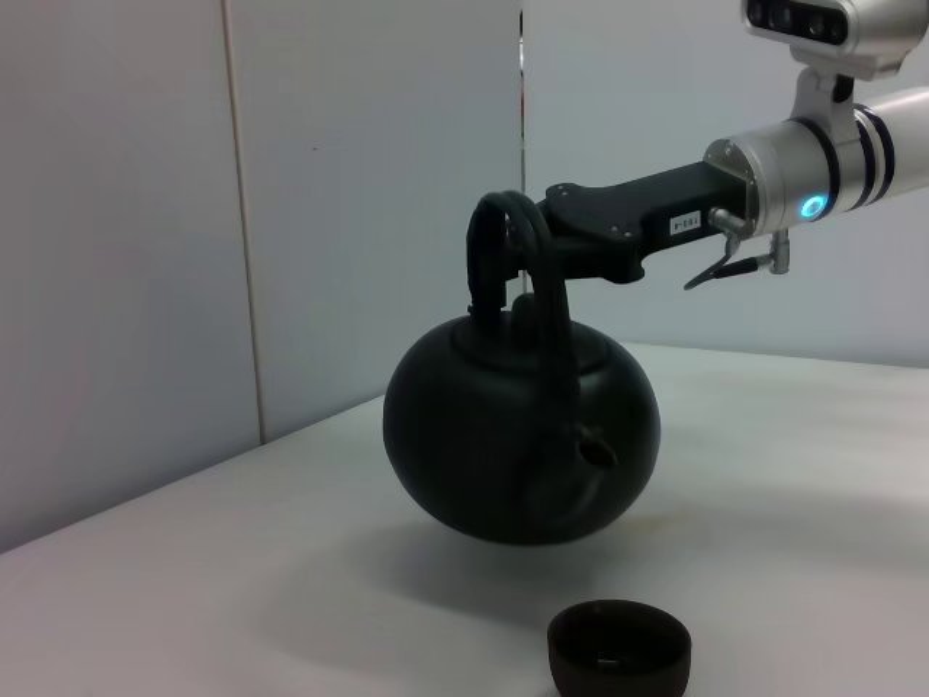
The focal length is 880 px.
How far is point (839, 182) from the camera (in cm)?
44.2
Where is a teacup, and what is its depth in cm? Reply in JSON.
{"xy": [619, 652], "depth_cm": 34.3}
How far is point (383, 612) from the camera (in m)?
0.402
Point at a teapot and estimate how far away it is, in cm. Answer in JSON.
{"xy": [520, 430], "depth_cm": 35.1}
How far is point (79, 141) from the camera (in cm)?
49.2
